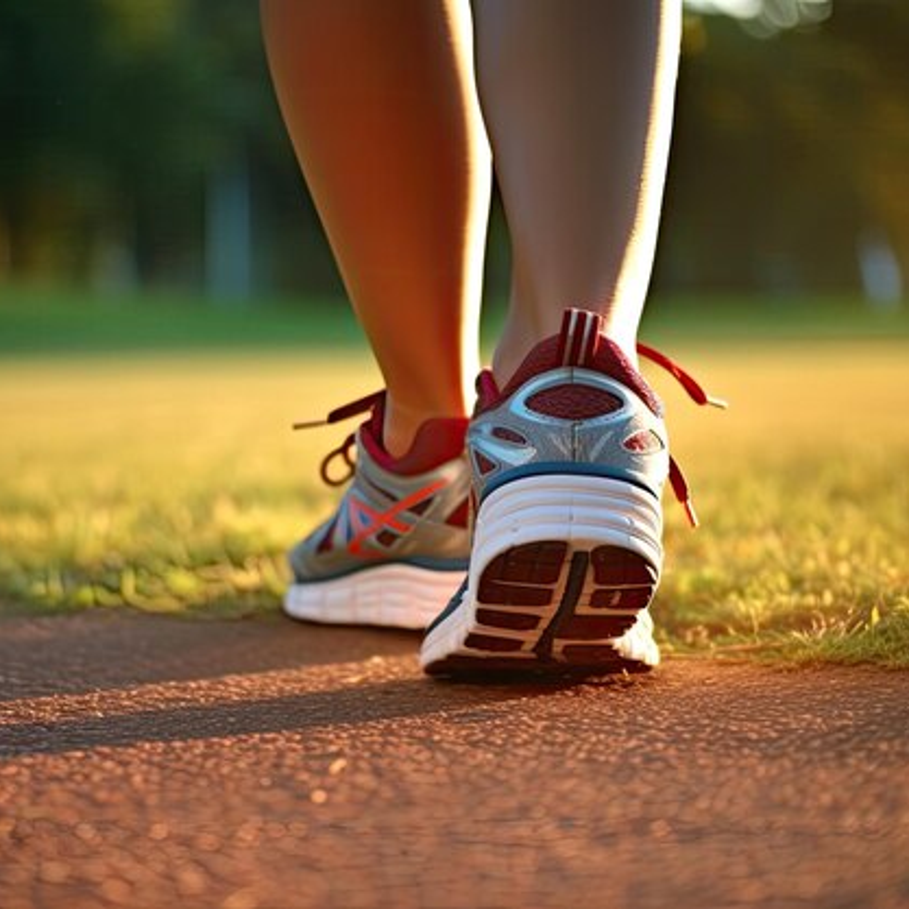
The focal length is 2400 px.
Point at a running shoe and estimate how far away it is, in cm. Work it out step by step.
Pixel: (565, 515)
Edge pixels: (530, 668), (600, 319)
Apparent span = √((600 - 530)² + (668 - 319)²) = 356 px
Actual span ≈ 14.9 cm
Distance from the camera = focal length × actual span / apparent span = 2400 × 14.9 / 356 = 100.4 cm
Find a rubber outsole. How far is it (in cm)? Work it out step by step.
Pixel: (556, 583)
Edge pixels: (432, 674), (659, 504)
Apparent span = √((659 - 432)² + (674 - 504)²) = 284 px
Actual span ≈ 11.7 cm
Distance from the camera = focal length × actual span / apparent span = 2400 × 11.7 / 284 = 98.9 cm
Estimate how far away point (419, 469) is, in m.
1.229
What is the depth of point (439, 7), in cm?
119.0
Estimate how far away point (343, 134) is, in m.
1.201
